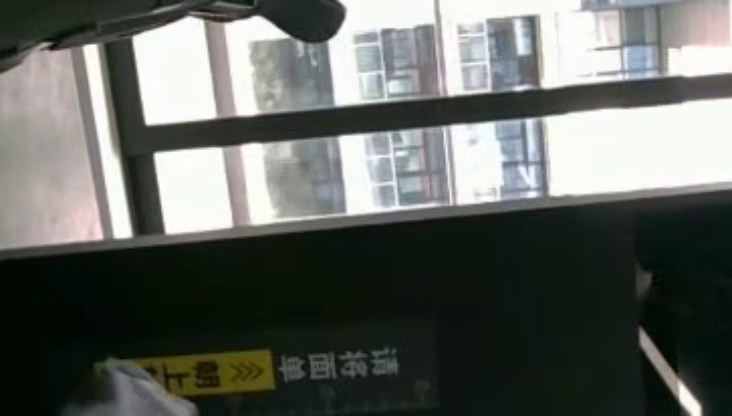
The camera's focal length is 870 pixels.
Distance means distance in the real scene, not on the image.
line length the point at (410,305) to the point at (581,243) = 8 centimetres
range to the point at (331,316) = 41 centimetres
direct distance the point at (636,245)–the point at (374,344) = 13 centimetres
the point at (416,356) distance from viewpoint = 40 centimetres
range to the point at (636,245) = 39 centimetres
